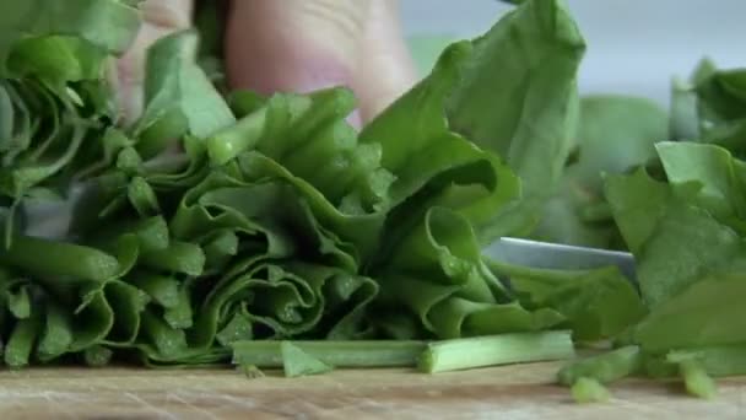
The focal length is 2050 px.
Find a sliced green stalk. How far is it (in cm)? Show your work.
Pixel: (331, 353)
Edge pixels: (233, 353), (420, 353)
Size in the image = 420 - 233 = 187 px
True size ~ 2.5 cm
Distance = focal length * true size / size in the image = 2050 * 2.5 / 187 = 27.4 cm
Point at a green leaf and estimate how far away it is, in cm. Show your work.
Pixel: (578, 297)
Edge pixels: (491, 268), (643, 316)
Size in the image = sqrt((643 - 491)**2 + (316 - 268)**2) = 159 px
True size ~ 2.4 cm
Distance = focal length * true size / size in the image = 2050 * 2.4 / 159 = 30.9 cm
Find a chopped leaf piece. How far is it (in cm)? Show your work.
Pixel: (603, 366)
Edge pixels: (557, 377), (642, 357)
Size in the image = sqrt((642 - 557)**2 + (377 - 357)**2) = 87 px
True size ~ 1.1 cm
Distance = focal length * true size / size in the image = 2050 * 1.1 / 87 = 25.9 cm
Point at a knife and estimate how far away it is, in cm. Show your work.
Pixel: (501, 249)
Edge pixels: (25, 210), (633, 264)
Size in the image = sqrt((633 - 25)**2 + (264 - 210)**2) = 610 px
True size ~ 9.9 cm
Distance = focal length * true size / size in the image = 2050 * 9.9 / 610 = 33.3 cm
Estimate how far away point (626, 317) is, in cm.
30.3
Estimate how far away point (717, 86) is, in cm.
36.6
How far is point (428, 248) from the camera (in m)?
0.286
